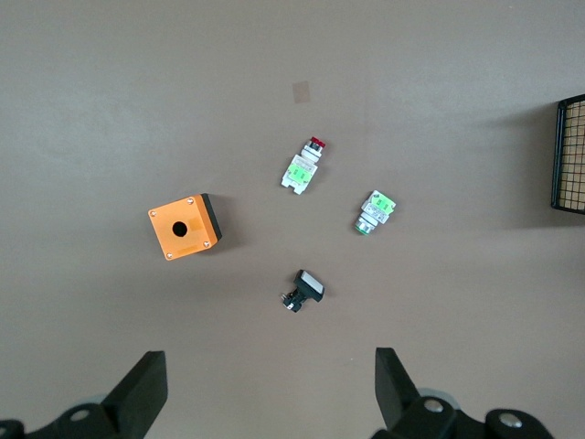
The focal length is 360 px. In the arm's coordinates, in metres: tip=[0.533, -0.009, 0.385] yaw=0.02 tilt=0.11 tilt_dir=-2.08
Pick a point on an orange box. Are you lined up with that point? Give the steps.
Orange box: at (186, 224)
Spot straight below the gripper: (303, 217)
Gap right in the image ≈ -0.160 m
Gap up in the image ≈ 0.002 m
Image right, in the arm's axes = (cos(yaw), sin(yaw)) = (cos(0.02), sin(0.02)) = (1.000, 0.020)
Image up, in the arm's axes = (-sin(yaw), cos(yaw)) = (-0.020, 1.000)
Move = gap right * image right + gap up * image up = -0.160 * (1.000, 0.020) + 0.002 * (-0.020, 1.000) = (-0.160, -0.001) m
New position = tip + move = (0.533, -0.009) + (-0.160, -0.001) = (0.373, -0.010) m
Length of the move = sqrt((-0.160)^2 + (-0.001)^2) = 0.160 m
Lined up (within 0.02 m)? 0.160 >= 0.02, so no
